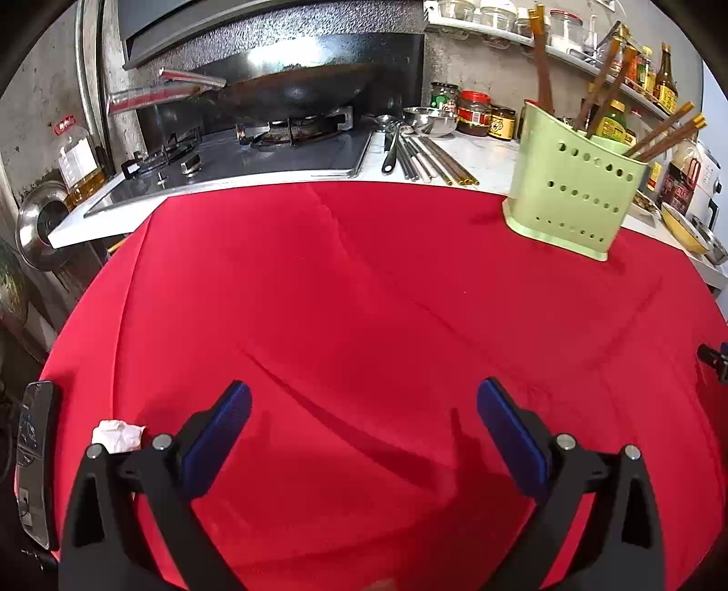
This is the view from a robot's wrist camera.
### Estimate how far from the lens the pale green perforated utensil holder at (571, 191) is.
20.3 cm

### In terms of distance to the camera, which is greater: the red cloth at (346, 290) or the metal ladle at (390, 160)?
The metal ladle

### Determine whether point (260, 420) is located at a distance greater than 6 cm from the camera. Write 1 for yes and 0 for no.
1

### Pick the nearer of point (526, 150) and point (447, 353).
Point (447, 353)

### For this image, is the camera closer to point (283, 211) or not, when compared with point (393, 115)? Write 1 for yes and 0 for no.
1

### Say the depth of the wok at (291, 90).
32.9 cm

### What's the distance to point (267, 314) from the camera position?
19.4 cm

### Length of the straight line joining the pale green perforated utensil holder at (571, 191) and the metal ladle at (390, 160)?
27.7 cm

